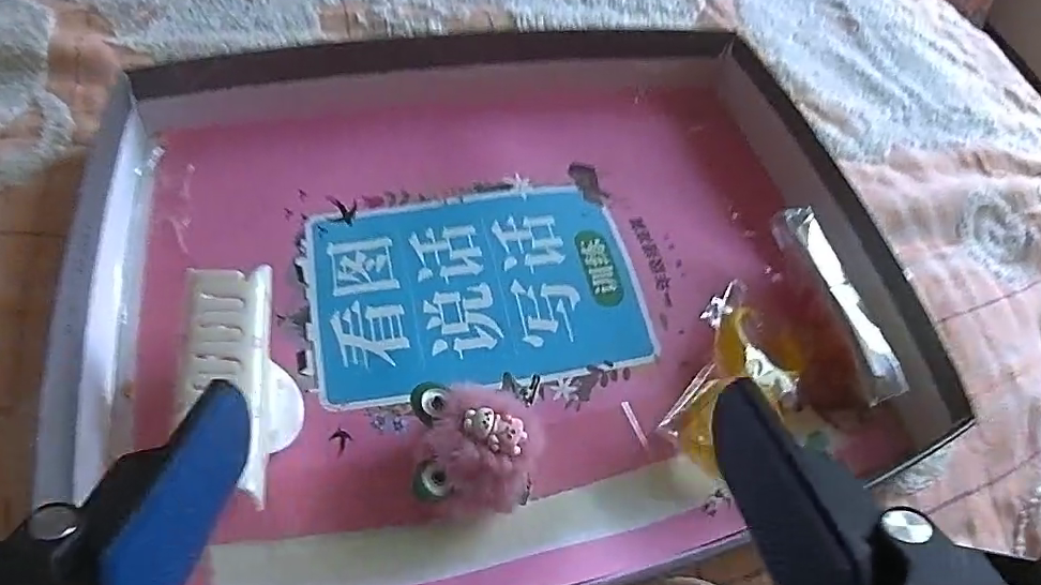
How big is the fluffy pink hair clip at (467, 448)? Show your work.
Real size ≈ 3.4 cm
Edges: (420, 448), (540, 448)
Size in the image = 540 − 420 = 120 px
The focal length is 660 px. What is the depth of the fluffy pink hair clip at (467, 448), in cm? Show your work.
Distance = focal length × real size / size in the image = 660 × 3.4 / 120 = 18.7 cm
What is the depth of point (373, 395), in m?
0.21
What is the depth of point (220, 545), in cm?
17.5
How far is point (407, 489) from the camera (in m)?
0.19
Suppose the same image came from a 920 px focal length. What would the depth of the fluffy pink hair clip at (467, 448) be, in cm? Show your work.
Distance = focal length × real size / size in the image = 920 × 3.4 / 120 = 26.1 cm
